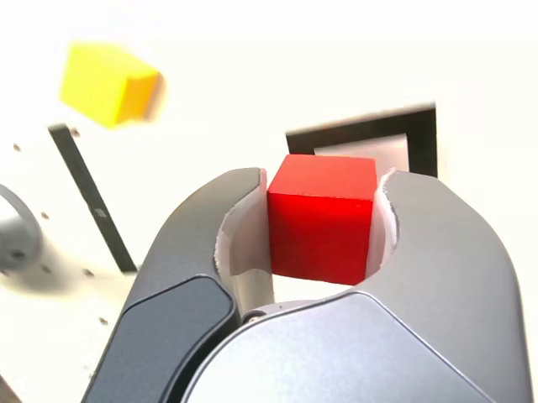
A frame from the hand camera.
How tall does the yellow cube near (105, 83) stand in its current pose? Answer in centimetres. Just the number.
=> 4.1
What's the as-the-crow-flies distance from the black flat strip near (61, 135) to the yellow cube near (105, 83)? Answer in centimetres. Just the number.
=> 10.0
